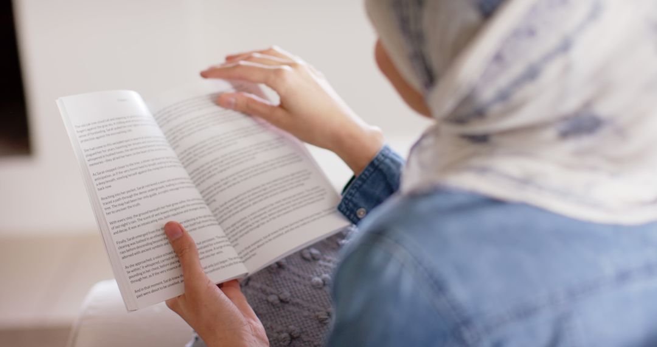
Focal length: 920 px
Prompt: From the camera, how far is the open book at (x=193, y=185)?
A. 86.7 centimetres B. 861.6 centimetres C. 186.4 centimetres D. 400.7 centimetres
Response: A

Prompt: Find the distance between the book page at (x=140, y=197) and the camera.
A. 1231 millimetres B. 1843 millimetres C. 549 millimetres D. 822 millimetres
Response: D

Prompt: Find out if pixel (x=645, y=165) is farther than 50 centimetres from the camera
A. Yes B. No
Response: A

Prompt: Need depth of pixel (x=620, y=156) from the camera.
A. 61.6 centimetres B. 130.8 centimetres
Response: A

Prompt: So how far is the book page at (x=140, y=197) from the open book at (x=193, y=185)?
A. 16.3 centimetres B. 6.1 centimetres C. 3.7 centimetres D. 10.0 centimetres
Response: B

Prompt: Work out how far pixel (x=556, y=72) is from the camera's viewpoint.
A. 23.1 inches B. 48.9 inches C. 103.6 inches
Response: A

